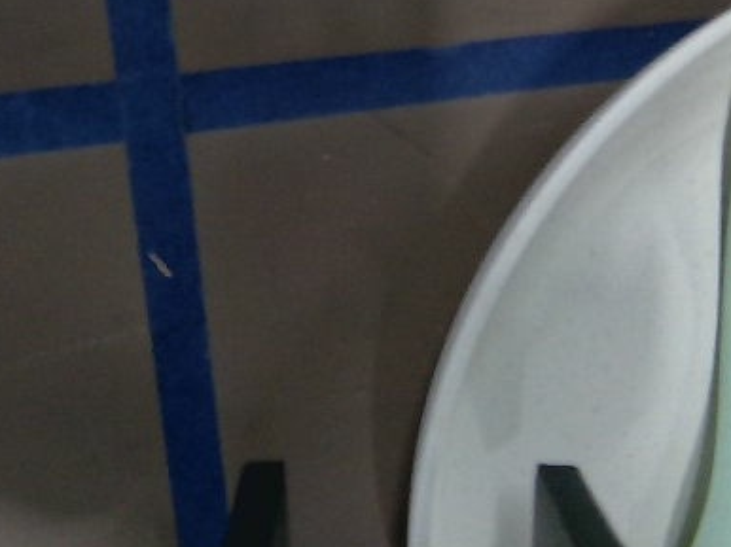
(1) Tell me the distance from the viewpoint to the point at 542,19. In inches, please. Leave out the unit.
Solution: 6.4
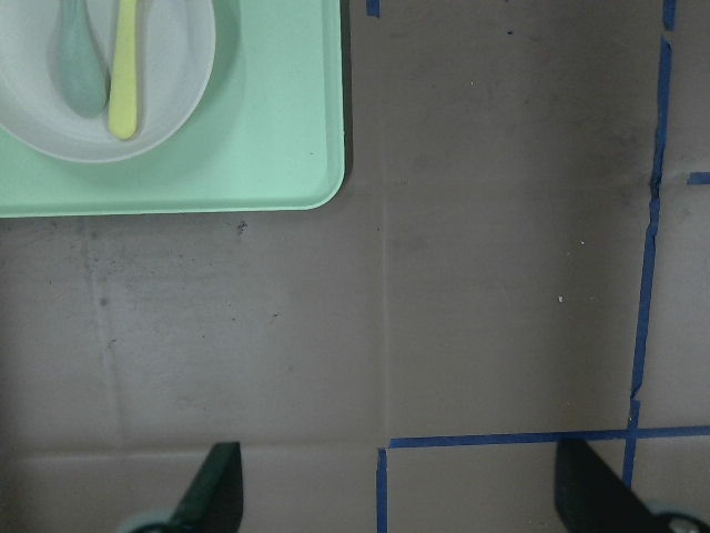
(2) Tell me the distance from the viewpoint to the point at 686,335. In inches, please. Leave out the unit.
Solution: 18.4
